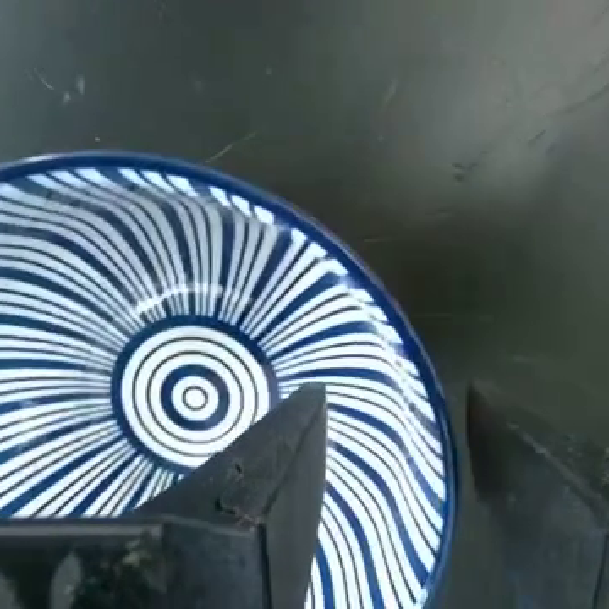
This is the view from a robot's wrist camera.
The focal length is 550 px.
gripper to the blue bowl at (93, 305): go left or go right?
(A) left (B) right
(A)

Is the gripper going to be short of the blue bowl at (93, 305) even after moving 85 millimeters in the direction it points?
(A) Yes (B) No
(B)

